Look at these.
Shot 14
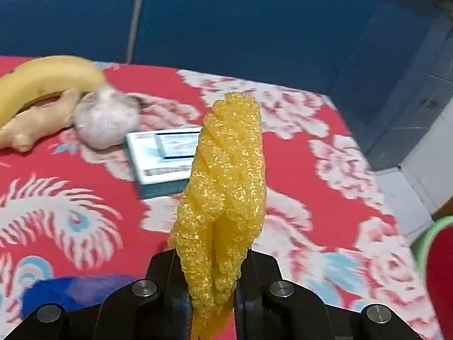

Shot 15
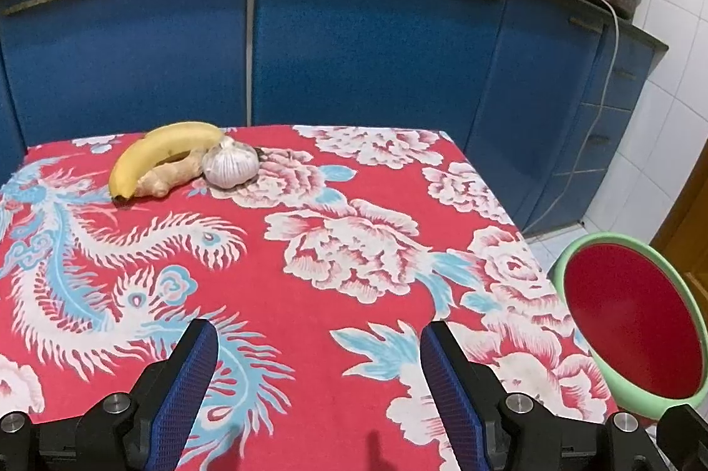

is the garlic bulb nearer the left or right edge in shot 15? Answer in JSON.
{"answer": "left"}
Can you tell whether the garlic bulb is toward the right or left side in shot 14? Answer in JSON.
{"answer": "left"}
